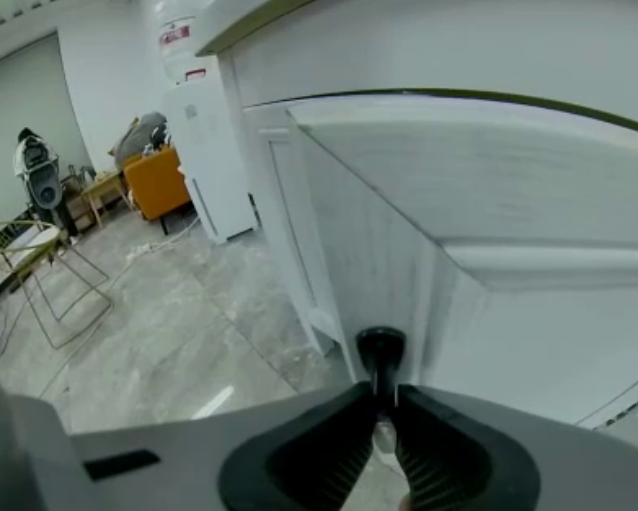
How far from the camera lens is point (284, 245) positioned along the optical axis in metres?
0.484

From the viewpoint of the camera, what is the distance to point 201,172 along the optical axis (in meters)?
1.270

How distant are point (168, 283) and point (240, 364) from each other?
76.0 cm

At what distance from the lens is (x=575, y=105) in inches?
3.18

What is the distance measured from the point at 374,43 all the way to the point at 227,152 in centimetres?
129.4

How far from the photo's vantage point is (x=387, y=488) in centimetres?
39.2

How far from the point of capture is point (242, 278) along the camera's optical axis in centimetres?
114.7

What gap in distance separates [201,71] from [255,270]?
1018 millimetres

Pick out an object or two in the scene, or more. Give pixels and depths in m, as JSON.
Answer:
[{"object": "black door handle", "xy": [382, 350], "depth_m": 0.099}]

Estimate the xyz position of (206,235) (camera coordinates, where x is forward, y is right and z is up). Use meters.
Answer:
(1.609, -0.725, 0.127)

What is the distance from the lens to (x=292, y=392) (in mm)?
653

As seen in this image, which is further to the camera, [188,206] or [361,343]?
[188,206]

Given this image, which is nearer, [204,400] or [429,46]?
[429,46]

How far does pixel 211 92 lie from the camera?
1.122m

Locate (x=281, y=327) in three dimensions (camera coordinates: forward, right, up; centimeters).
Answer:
(86.1, -13.6, -24.7)

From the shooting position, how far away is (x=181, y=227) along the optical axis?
1809mm

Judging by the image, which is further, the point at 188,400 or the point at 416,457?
the point at 188,400

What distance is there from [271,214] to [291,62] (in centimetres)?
25.8
